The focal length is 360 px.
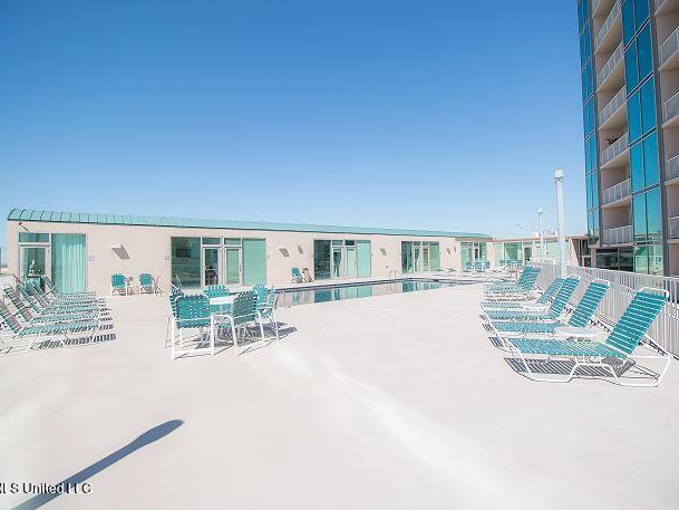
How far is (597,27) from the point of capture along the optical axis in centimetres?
1912

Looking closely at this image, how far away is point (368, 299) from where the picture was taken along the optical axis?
1156 centimetres

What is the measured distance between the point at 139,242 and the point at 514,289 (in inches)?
542

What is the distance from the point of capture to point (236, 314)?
5717 millimetres

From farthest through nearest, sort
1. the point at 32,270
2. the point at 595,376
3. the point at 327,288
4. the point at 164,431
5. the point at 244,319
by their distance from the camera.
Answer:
the point at 327,288 → the point at 32,270 → the point at 244,319 → the point at 595,376 → the point at 164,431

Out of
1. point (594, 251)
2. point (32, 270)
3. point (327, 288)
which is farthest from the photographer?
point (594, 251)

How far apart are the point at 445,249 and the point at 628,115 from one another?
14.3m

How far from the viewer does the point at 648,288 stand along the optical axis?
184 inches

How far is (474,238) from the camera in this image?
31074 mm

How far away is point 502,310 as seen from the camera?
6816 mm

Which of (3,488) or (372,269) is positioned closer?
(3,488)

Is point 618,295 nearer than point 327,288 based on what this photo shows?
Yes

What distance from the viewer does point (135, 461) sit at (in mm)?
2484

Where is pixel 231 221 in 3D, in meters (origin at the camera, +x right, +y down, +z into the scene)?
(-5.40, -1.66, 17.84)

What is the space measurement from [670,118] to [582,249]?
1840 centimetres

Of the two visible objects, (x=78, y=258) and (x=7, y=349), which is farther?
(x=78, y=258)

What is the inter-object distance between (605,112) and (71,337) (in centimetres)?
2379

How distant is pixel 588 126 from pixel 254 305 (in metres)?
23.2

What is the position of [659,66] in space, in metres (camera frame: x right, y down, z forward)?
(11.76, -6.92, 12.96)

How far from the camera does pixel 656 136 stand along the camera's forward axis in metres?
13.5

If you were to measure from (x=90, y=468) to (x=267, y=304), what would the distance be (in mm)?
4399

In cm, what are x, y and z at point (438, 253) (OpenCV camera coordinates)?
(764, -7, 2731)

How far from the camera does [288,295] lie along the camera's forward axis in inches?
568
